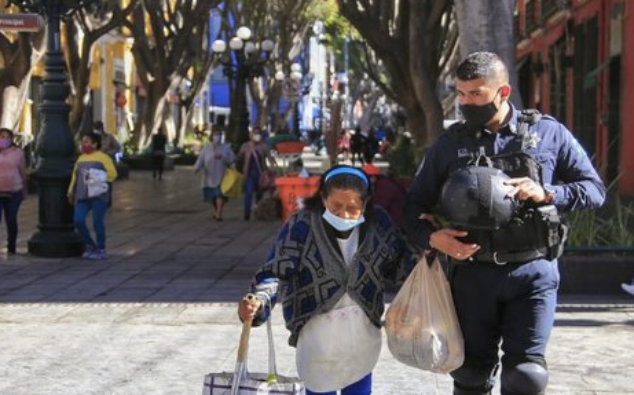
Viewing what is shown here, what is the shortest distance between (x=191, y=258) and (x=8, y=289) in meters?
3.05

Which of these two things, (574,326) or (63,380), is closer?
(63,380)

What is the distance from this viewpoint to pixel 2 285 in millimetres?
12085

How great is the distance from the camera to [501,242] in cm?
483

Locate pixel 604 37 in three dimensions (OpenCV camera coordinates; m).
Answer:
(6.56, -3.64, 30.44)

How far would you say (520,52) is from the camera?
48.0 metres

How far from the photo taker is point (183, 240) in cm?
1680

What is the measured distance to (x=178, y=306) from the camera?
10.6 m

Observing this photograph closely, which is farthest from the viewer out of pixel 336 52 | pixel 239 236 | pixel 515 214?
pixel 336 52

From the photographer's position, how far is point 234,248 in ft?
51.6

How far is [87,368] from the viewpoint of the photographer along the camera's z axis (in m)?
7.80

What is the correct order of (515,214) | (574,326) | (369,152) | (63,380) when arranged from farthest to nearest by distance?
(369,152)
(574,326)
(63,380)
(515,214)

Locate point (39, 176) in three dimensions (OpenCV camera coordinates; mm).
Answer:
(-3087, -229, 14955)

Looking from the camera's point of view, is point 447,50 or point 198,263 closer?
point 198,263

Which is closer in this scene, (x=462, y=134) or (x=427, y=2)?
(x=462, y=134)

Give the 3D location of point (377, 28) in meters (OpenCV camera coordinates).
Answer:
(1.01, -2.83, 22.44)

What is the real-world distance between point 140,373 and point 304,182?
11.4 m

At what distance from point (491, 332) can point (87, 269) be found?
8.95 m

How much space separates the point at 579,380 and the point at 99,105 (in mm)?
44790

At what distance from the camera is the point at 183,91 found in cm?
5393

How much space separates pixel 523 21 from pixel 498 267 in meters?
40.9

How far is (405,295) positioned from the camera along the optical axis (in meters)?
4.91

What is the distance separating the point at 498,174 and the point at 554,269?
1.53 ft
